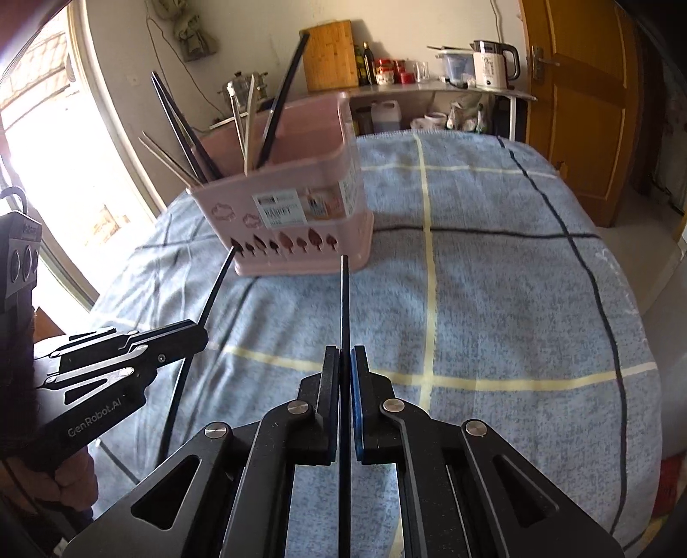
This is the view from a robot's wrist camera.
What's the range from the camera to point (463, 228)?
24.0 centimeters.
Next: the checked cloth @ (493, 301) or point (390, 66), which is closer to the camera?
The checked cloth @ (493, 301).
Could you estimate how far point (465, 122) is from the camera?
110.1 centimeters.
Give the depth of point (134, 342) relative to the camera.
12.2 centimeters.
